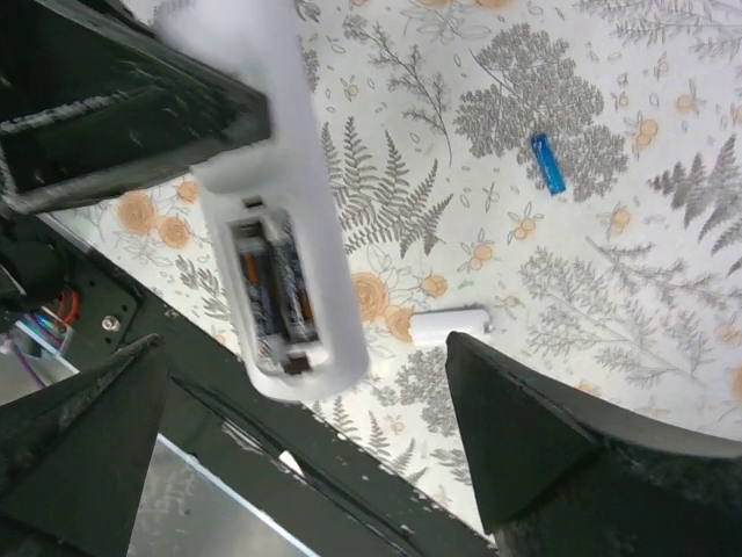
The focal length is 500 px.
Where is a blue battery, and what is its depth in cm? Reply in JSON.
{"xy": [542, 145], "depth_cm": 34.3}
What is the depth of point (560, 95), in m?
0.340
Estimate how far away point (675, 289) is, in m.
0.347
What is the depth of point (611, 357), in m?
0.369
